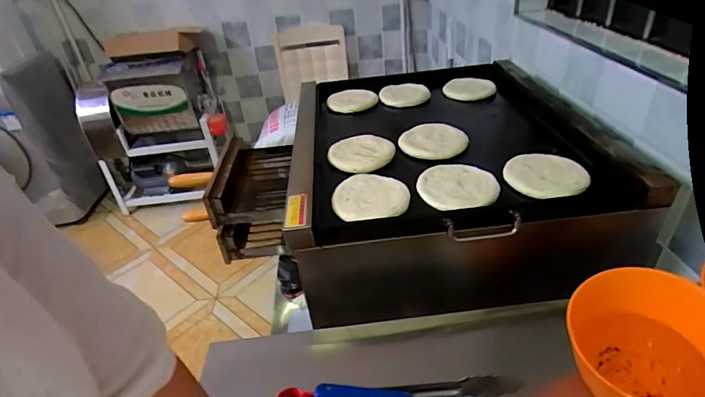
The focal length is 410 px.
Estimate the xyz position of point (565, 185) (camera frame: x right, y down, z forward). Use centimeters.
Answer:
(34.6, -2.2, 66.6)

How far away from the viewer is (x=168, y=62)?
71.87 inches

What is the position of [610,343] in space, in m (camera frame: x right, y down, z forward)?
(0.321, 0.180, 0.511)

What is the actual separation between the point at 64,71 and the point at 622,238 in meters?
2.509

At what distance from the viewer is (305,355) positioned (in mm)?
637

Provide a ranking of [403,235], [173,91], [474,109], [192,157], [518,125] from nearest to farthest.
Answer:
[403,235] → [518,125] → [474,109] → [173,91] → [192,157]

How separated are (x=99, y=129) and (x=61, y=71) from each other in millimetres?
415

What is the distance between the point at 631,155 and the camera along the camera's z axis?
0.683m

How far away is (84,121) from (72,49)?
0.409 meters

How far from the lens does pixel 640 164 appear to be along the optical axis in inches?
25.70

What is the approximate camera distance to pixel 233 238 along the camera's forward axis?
0.829 m

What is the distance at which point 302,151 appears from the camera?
96.5cm

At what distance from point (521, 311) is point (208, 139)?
1717 mm

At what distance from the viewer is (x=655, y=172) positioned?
63.2cm

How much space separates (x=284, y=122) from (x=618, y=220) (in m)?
1.660

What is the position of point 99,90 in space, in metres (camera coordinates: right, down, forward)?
(-1.188, -0.505, 1.930)

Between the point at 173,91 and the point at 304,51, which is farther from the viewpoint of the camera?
the point at 304,51

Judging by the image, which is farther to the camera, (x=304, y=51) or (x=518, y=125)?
(x=304, y=51)

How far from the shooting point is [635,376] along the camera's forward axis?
0.482 metres

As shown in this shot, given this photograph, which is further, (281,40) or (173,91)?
(281,40)

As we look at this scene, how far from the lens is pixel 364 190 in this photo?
0.698 meters

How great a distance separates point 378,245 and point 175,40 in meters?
1.774

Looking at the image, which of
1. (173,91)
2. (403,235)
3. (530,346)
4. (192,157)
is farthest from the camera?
(192,157)
